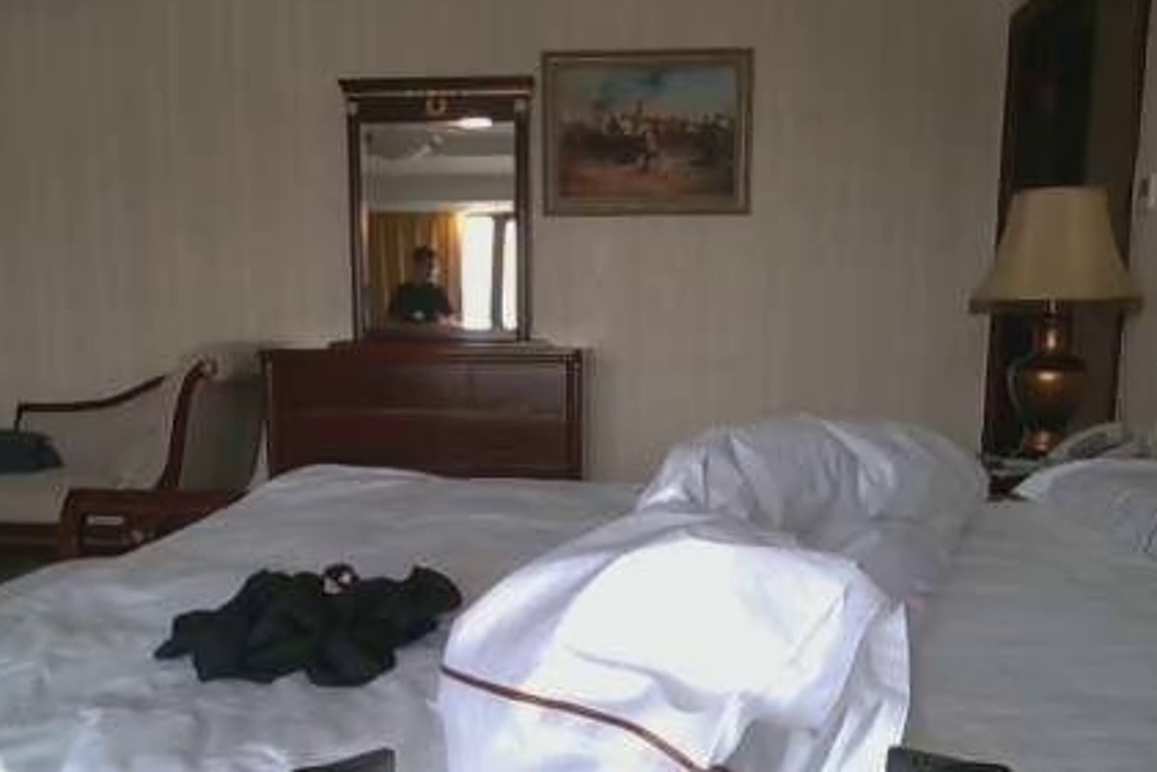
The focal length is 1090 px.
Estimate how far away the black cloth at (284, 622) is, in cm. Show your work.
True size ≈ 26.8 cm
Edge pixels: (175, 619), (433, 628)
Apparent size = √((433 - 175)² + (628 - 619)²) = 258 px
Distance = focal length × true size / apparent size = 1090 × 26.8 / 258 = 113.2 cm
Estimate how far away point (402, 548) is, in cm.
161.6
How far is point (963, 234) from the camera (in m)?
4.099
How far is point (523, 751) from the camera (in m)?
0.579
